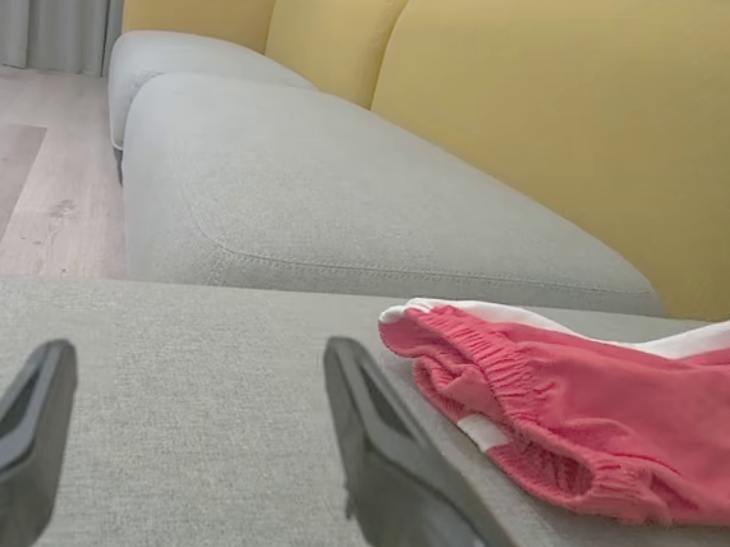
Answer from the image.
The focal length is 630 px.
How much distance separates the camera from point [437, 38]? I'd estimate 1.428 metres.
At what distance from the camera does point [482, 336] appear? Roughly 0.304 metres.
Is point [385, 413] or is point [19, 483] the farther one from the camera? Point [385, 413] is further away.
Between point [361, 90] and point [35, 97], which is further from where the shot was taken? I think point [35, 97].
